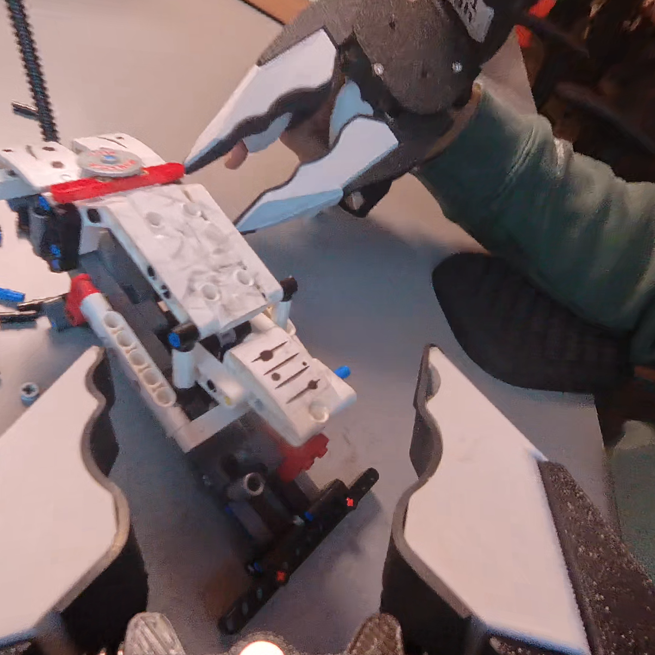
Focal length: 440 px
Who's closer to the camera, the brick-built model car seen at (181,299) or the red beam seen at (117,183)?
the brick-built model car
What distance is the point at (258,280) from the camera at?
16.2 cm
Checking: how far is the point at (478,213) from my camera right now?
38.1 cm
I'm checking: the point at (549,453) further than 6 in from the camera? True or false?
true
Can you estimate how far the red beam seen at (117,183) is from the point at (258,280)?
6.2 cm
